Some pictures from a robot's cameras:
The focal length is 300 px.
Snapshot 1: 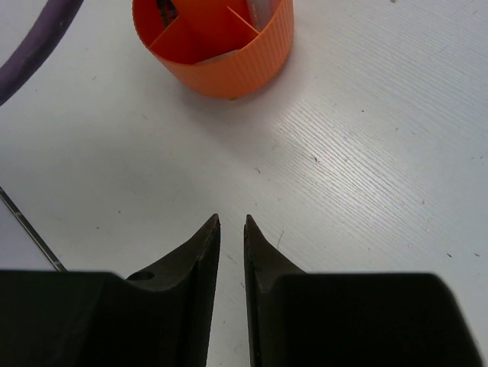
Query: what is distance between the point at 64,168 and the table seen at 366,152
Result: I get 370 mm.
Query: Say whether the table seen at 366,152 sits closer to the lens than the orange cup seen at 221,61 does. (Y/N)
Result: N
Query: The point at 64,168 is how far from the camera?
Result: Depth: 390 mm.
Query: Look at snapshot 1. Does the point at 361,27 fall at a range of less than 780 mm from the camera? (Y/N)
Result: Y
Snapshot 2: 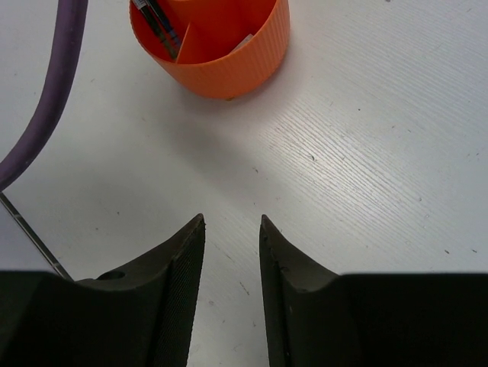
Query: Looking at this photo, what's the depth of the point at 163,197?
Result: Roughly 350 mm from the viewpoint.
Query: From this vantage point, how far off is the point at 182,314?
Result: About 94 mm from the camera.
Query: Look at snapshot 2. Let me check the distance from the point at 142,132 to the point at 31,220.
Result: It's about 195 mm.
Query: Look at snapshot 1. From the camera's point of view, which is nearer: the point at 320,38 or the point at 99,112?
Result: Closer: the point at 320,38
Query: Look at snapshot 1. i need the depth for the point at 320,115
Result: Looks like 315 mm.
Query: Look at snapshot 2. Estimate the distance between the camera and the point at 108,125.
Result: Looks like 385 mm.
